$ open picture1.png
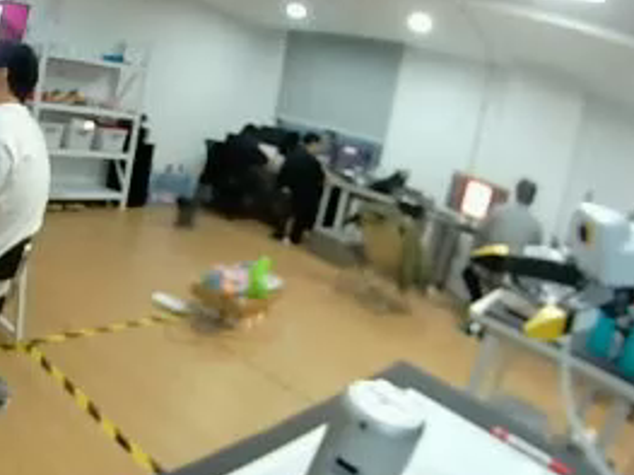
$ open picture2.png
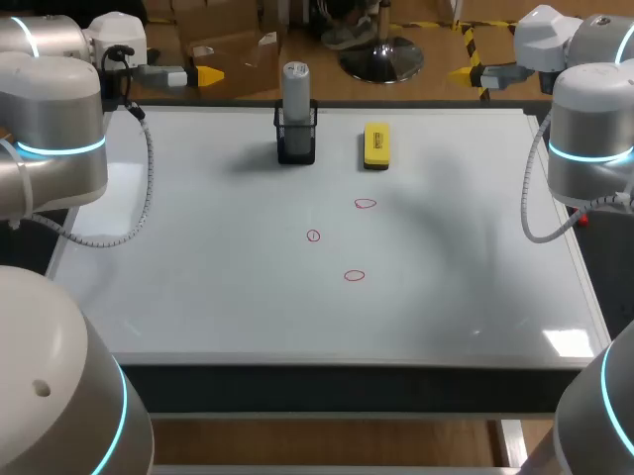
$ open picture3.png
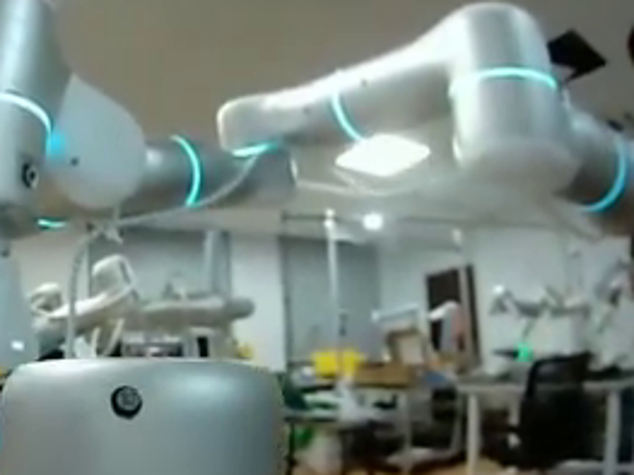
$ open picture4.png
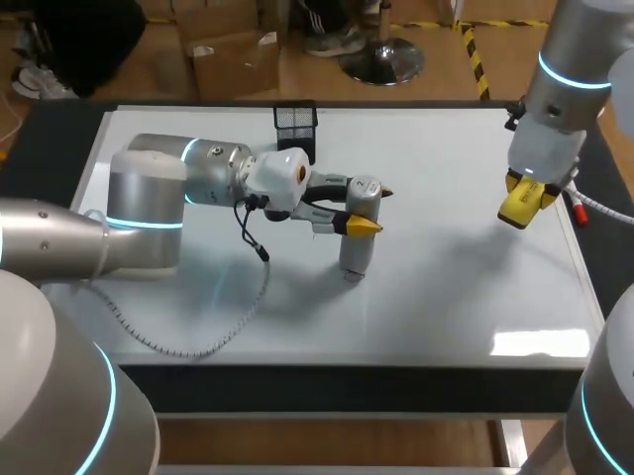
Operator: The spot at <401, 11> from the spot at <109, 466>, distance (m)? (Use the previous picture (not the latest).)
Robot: 2.77 meters
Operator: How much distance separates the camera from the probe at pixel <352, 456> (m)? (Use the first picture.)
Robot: 0.23 meters
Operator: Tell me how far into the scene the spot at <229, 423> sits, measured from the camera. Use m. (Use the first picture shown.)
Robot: 1.87 meters
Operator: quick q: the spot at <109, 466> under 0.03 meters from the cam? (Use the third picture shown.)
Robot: no
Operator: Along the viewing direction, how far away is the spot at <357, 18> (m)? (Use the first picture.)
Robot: 4.92 meters
